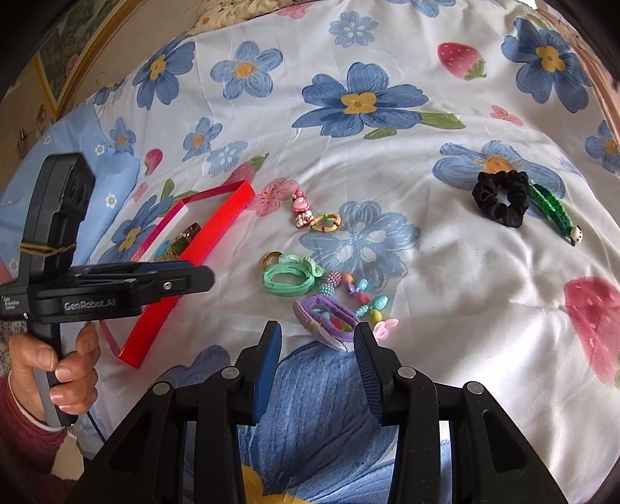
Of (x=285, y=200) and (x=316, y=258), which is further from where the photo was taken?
(x=285, y=200)

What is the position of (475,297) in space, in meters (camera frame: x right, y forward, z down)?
(0.113, 0.139, 0.023)

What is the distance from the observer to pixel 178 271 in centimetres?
14.3

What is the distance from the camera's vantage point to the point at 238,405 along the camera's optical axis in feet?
0.218

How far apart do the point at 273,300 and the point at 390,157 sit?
0.229 m

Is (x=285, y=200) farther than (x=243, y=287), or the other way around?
(x=285, y=200)

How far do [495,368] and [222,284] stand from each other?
0.246 metres

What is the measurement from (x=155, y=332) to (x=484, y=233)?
1.108ft

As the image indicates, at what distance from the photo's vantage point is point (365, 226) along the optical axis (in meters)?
0.219

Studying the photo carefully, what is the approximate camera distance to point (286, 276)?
0.206 m

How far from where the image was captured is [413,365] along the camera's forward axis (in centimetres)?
12.3

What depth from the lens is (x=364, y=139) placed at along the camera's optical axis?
0.315 m

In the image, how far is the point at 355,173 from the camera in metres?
0.274

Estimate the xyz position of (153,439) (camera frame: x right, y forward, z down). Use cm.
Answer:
(-4.5, 4.1, 4.8)

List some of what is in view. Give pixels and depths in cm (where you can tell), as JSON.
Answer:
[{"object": "green clip", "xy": [552, 207]}, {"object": "bead string", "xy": [363, 288]}, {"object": "blue pillow", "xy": [116, 169]}, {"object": "black scrunchie", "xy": [499, 198], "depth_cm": 16.9}, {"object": "purple band", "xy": [329, 316]}]

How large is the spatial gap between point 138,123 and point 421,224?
0.870 meters

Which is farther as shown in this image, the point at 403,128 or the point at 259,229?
the point at 403,128

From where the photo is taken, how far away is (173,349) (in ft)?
0.625
